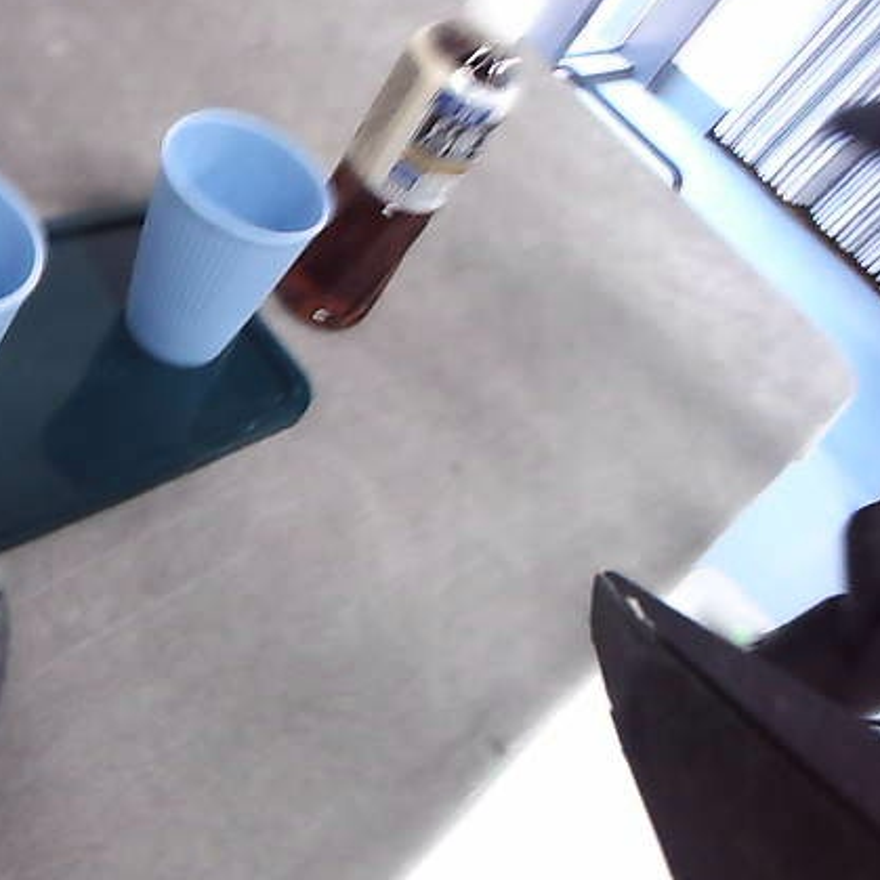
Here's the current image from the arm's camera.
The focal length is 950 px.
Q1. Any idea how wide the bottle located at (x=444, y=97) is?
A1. 5.8 cm

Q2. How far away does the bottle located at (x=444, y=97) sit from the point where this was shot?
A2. 46.2 cm

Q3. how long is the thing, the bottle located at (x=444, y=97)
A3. 20.1 cm

